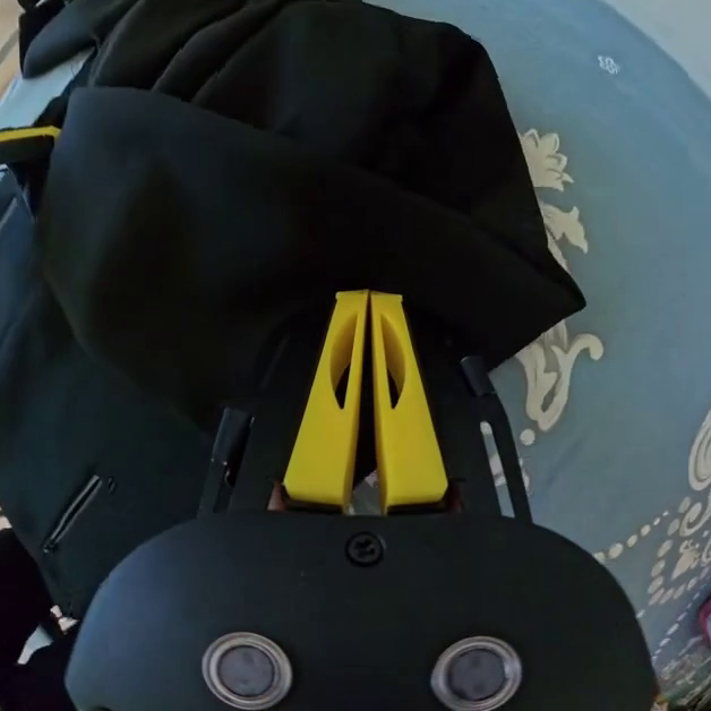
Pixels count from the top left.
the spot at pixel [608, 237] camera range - 16 cm.
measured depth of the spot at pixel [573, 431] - 18 cm.
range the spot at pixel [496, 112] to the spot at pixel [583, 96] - 11 cm.
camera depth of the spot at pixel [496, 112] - 14 cm.
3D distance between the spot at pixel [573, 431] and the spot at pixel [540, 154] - 19 cm.
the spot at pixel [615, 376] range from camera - 17 cm.
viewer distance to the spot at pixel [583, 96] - 15 cm.
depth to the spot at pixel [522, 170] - 14 cm.
